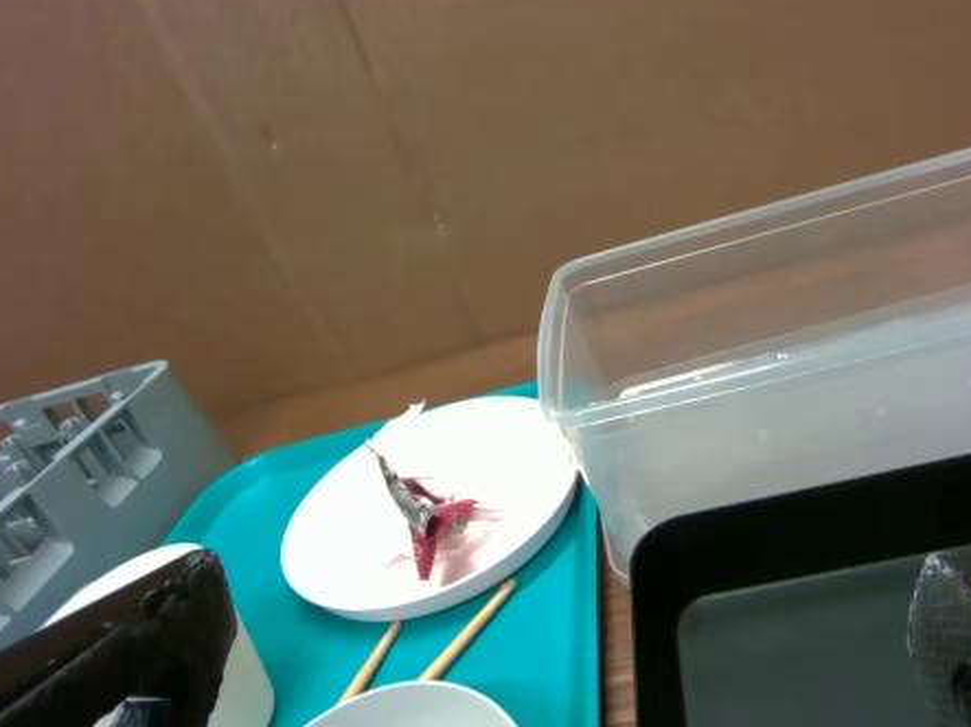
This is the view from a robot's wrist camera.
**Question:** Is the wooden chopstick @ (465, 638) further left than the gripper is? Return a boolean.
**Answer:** True

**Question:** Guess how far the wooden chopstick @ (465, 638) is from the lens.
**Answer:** 331 mm.

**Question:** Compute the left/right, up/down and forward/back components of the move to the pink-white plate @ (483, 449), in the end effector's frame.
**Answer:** Left 57 mm, down 189 mm, forward 313 mm.

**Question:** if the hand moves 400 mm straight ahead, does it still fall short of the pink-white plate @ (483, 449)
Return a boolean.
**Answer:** False

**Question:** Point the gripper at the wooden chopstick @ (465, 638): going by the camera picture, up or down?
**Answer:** Down.

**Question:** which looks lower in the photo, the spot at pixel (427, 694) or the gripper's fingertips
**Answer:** The spot at pixel (427, 694).

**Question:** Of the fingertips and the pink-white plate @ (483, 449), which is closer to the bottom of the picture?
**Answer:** The fingertips.

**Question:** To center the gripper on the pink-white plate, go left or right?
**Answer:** Left.

